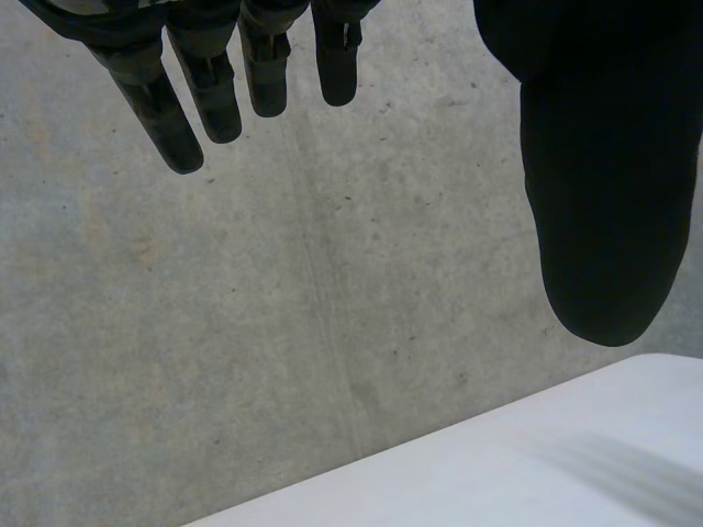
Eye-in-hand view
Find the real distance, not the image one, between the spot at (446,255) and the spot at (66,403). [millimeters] 625 mm
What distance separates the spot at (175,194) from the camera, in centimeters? Its depth is about 64.0 cm.
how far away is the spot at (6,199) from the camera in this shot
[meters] The spot at (6,199) sits about 0.576 m away.
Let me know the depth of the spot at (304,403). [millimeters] The depth is 684 mm.
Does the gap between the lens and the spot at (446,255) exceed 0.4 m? Yep
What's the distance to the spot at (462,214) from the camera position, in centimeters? Roughly 78.4 cm.
